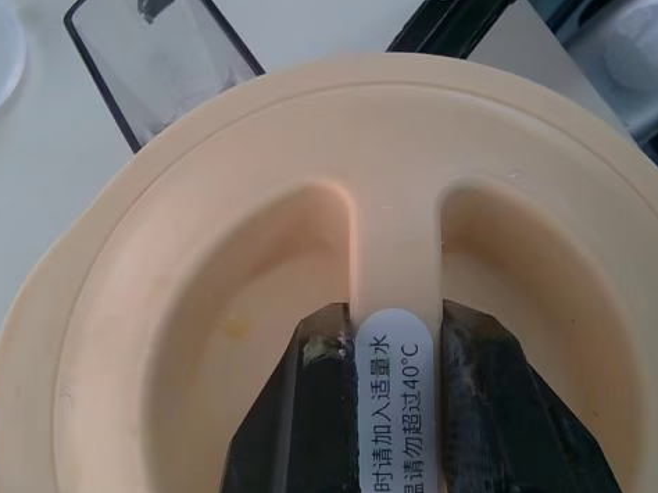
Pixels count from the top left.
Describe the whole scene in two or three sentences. Two dark gripper fingers are on either side of the bar-shaped handle of a large, round, cream plastic object that looks like a lid. Behind it, on a pale surface, there is a clear object with a dark edge, and part of a grey object shows at the top right.
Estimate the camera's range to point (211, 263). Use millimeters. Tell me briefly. I'd say 104 mm.
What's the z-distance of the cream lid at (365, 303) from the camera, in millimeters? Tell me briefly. Looks like 92 mm.
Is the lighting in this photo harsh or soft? The lighting is fairly soft, with gentle shading in the recesses.
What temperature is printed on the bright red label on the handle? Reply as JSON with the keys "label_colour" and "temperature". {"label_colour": "white or pale grey, not red", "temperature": "40°C"}
